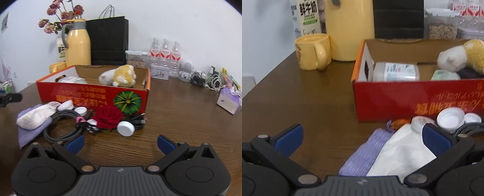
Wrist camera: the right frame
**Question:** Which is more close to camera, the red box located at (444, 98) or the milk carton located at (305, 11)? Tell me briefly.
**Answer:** The red box is closer to the camera.

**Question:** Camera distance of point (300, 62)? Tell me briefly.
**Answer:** 47.3 centimeters, roughly.

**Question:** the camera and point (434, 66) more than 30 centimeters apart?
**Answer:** yes

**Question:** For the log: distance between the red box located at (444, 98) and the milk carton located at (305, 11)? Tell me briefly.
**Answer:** They're about 48.1 centimeters apart.

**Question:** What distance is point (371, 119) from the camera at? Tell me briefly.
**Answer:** Its depth is about 27.9 centimeters.

